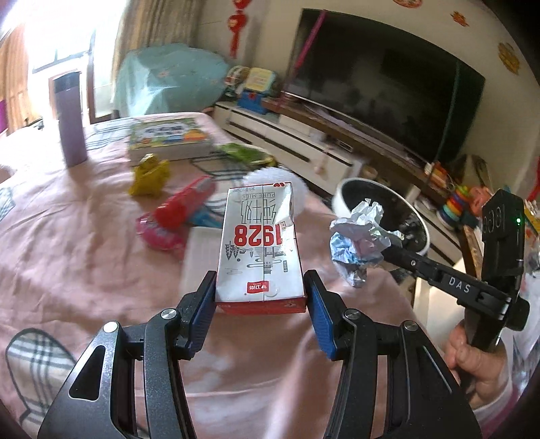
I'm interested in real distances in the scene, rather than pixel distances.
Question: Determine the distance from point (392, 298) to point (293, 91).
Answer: About 1.45m.

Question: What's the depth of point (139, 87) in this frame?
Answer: It's 1.24m away.

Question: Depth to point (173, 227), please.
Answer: Point (173, 227) sits about 0.21m away.

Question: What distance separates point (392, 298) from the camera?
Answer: About 0.21m.

